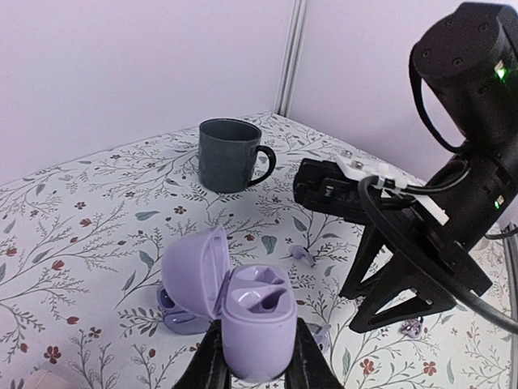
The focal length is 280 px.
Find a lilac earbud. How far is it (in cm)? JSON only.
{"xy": [299, 251], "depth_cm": 31.0}
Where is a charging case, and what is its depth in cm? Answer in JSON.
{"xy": [251, 297], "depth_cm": 7.8}
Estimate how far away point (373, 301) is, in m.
0.17
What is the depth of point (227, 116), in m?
0.68
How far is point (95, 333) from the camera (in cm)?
19.0
